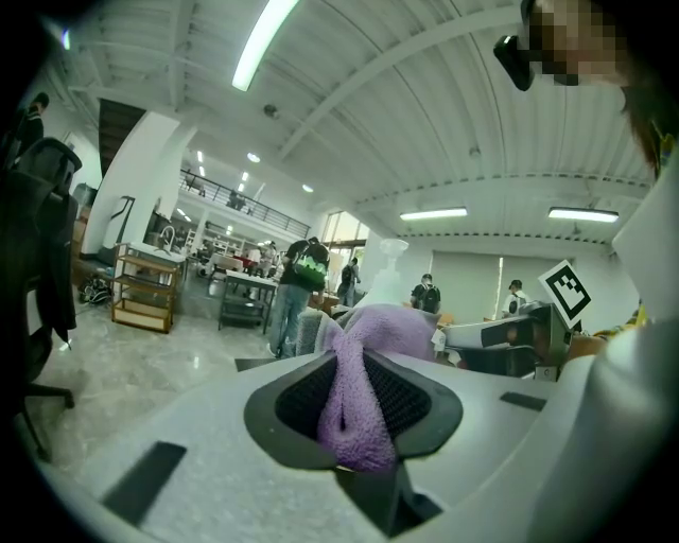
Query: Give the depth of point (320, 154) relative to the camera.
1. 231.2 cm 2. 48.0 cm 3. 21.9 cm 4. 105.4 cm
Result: 1
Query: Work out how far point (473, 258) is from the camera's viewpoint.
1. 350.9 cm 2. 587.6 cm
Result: 1
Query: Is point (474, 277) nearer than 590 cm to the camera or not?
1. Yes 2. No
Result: 1
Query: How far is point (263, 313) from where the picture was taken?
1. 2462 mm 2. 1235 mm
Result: 1
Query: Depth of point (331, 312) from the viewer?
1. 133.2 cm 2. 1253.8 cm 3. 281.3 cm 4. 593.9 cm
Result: 3
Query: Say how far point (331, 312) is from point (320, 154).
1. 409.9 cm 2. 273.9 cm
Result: 2
